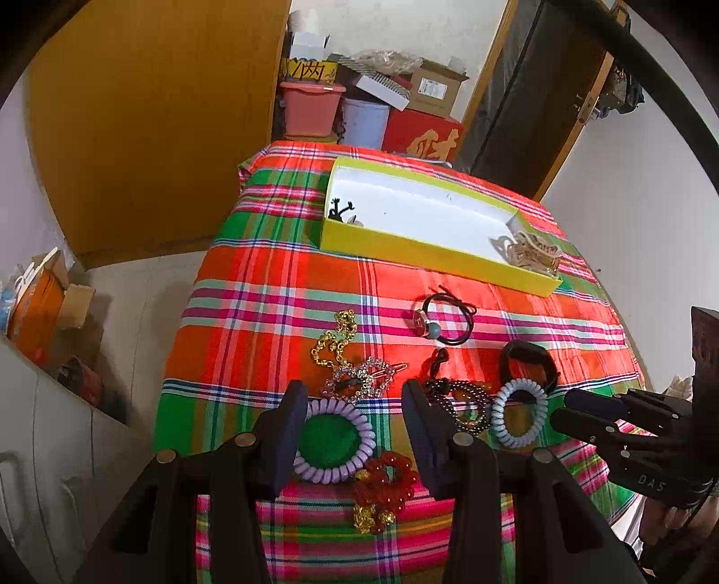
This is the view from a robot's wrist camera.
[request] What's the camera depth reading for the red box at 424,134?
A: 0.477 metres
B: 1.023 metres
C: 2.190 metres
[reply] B: 1.023 metres
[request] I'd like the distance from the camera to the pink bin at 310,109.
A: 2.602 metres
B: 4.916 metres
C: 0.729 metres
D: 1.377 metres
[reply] C: 0.729 metres
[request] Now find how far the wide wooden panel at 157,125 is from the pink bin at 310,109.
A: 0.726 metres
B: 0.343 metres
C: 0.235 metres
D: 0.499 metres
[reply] D: 0.499 metres
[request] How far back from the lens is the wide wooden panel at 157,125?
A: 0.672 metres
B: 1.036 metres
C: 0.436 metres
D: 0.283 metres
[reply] C: 0.436 metres
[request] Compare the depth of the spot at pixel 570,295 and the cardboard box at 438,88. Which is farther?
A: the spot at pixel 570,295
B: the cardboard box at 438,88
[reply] B: the cardboard box at 438,88
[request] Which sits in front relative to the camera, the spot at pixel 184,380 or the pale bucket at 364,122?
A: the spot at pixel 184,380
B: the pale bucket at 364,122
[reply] A: the spot at pixel 184,380
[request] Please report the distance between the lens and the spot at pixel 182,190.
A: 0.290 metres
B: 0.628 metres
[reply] B: 0.628 metres
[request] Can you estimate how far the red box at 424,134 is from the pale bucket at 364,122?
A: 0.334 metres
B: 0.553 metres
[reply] A: 0.334 metres
